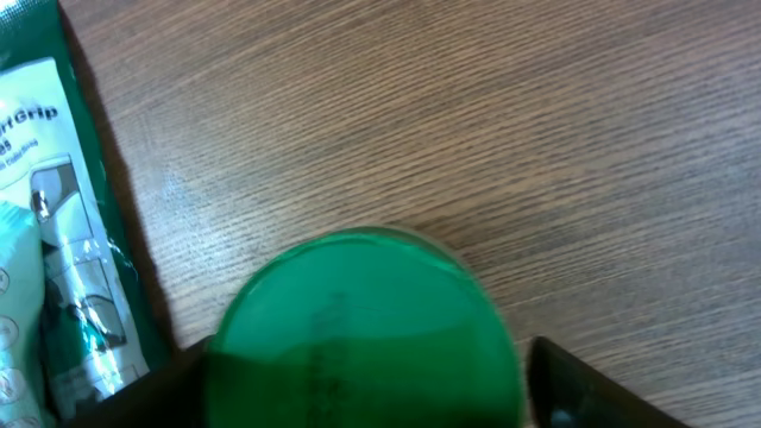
[request] gripper goes 93 mm forward, fingertips short of the package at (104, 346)?
[reply] no
[request] Suppose the green lid doesn't move. Would the package have to travel farther from the camera or closer to the camera to reach it?
[reply] closer
[request] Should the package be slid right or left to be centred horizontally, assuming the camera doesn't move?
[reply] right
[request] The package stays where it is. Does the green lid need to be moved left or right to reach it?
[reply] left
